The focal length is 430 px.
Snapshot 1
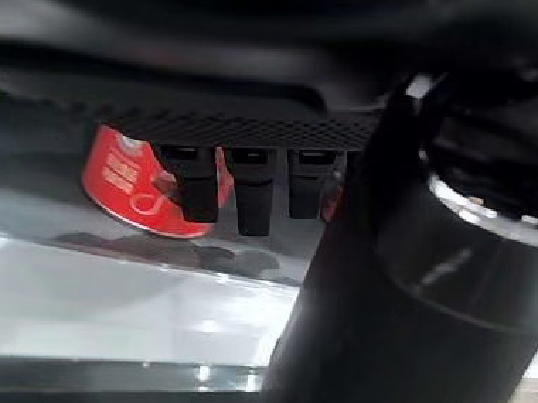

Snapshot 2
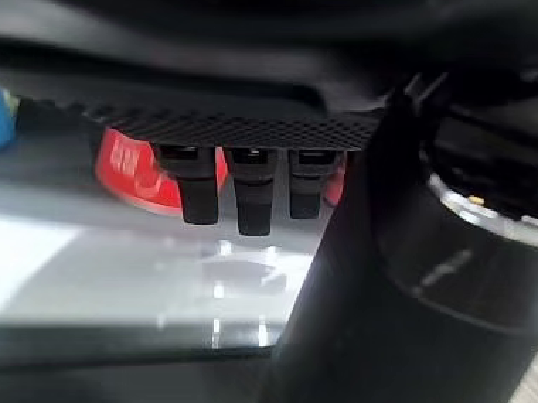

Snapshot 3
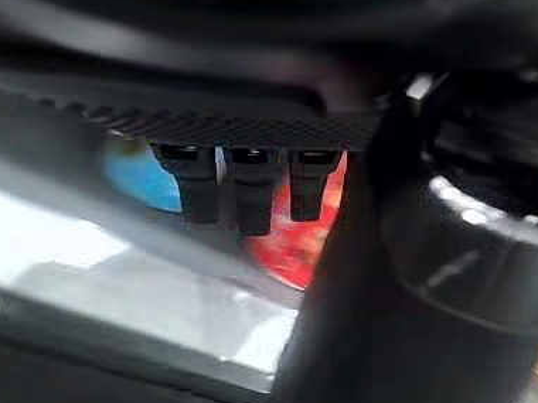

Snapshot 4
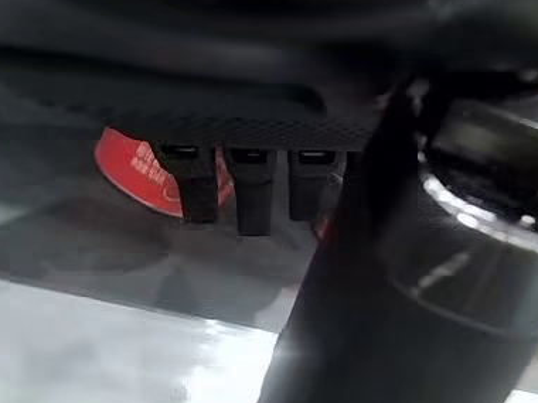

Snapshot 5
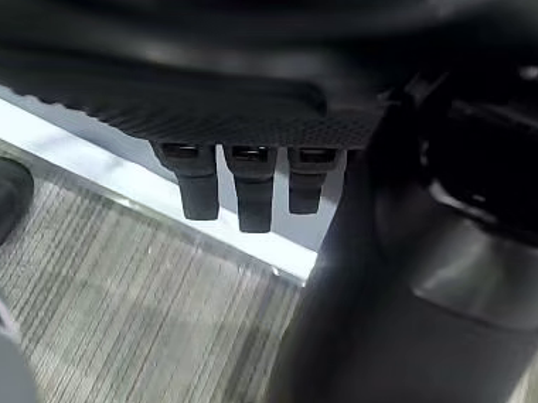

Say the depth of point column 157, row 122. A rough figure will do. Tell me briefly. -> Somewhere near 0.08 meters.
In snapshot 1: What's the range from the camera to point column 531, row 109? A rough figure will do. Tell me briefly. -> About 0.05 meters.
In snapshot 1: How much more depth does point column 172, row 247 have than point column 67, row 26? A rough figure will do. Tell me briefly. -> 0.17 meters more distance.
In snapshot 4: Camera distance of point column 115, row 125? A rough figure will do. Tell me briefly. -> Looks like 0.08 meters.
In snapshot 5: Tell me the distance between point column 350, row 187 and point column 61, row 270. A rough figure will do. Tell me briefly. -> Around 0.58 meters.
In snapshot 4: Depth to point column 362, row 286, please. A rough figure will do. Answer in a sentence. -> The camera is 0.06 meters from point column 362, row 286.
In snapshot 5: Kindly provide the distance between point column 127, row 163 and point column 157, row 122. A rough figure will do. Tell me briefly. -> Close to 0.44 meters.
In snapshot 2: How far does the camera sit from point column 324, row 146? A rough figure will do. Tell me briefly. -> Depth: 0.09 meters.
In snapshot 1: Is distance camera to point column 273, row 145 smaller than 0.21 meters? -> yep
